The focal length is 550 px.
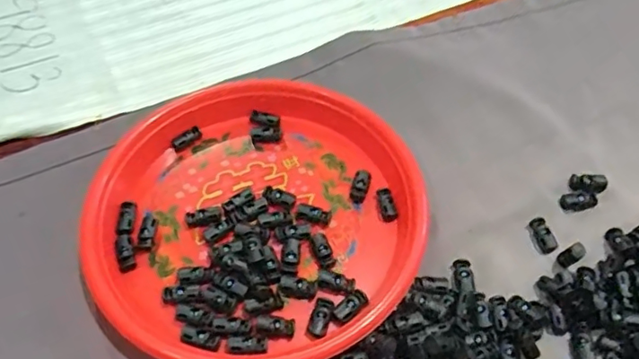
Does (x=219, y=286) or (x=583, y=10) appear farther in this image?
(x=583, y=10)

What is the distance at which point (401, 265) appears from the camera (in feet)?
1.308

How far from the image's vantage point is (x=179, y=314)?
1.270 ft

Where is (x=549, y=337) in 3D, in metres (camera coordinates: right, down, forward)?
(0.162, 0.111, 0.384)

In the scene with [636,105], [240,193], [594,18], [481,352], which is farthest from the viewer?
[594,18]

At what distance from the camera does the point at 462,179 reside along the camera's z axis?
468mm

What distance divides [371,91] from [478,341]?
25.3 centimetres

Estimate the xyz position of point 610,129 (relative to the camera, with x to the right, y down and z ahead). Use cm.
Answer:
(26.3, -4.5, 49.2)

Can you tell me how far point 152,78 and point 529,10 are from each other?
412 mm

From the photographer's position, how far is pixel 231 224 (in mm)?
430

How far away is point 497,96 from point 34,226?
42.3 cm

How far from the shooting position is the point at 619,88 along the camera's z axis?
20.83 inches

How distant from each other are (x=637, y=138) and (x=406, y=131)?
207 mm

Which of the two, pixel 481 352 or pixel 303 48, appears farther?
pixel 303 48

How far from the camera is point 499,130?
491 millimetres

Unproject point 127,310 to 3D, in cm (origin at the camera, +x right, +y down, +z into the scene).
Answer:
(-13.6, 9.3, 38.6)

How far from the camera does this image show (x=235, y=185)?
45.9cm

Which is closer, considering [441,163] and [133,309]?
[133,309]

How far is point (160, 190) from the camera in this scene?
45.5 cm

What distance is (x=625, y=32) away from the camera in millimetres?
580

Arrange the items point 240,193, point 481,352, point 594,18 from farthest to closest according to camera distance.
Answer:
point 594,18 → point 240,193 → point 481,352

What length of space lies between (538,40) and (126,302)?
1.545ft

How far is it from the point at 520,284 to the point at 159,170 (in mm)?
306
